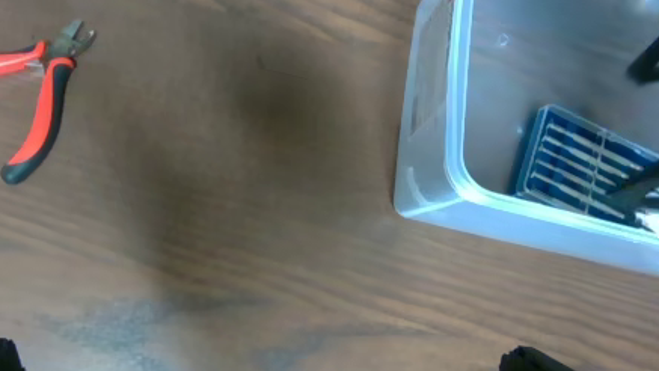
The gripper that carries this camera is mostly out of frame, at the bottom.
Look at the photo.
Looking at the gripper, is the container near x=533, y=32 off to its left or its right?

right

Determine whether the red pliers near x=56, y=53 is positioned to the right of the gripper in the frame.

no

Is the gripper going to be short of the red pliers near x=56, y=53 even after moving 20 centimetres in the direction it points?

yes

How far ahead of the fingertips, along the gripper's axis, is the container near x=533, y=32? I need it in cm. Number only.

30.8

